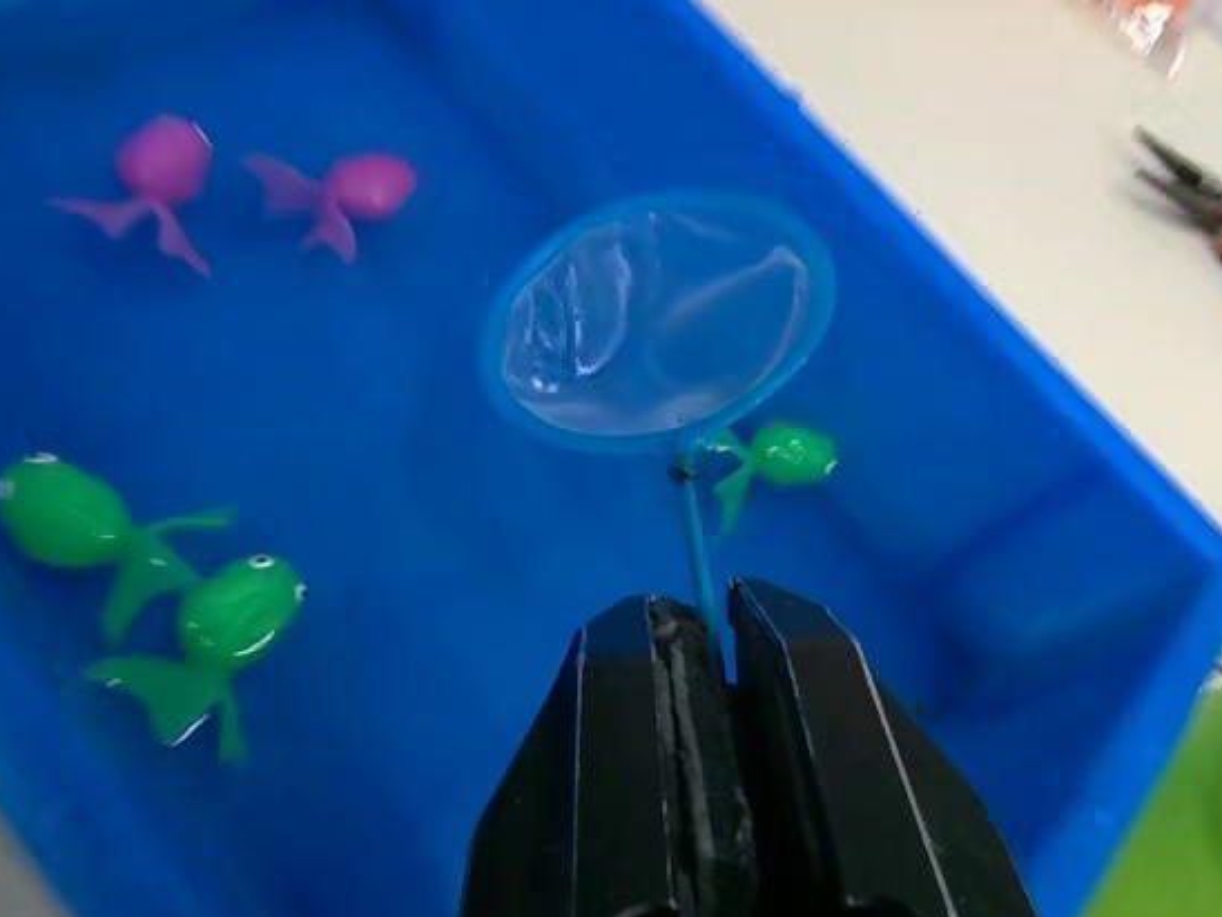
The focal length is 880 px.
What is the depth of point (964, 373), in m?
0.180
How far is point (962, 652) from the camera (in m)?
0.204
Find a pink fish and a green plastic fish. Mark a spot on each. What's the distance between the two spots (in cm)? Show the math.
Pink fish: pixel (163, 161), depth ≈ 18.0 cm
Green plastic fish: pixel (788, 456), depth ≈ 20.3 cm
Gap in the image plane ≈ 14.7 cm
Depth gap = 20.3 - 18.0 = 2.3 cm
Total distance = √(gap in the image plane² + depth gap²) = √(14.7² + 2.3²) = 14.9 cm
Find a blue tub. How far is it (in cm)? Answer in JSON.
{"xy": [1035, 590], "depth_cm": 19.0}
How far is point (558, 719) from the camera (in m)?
0.069
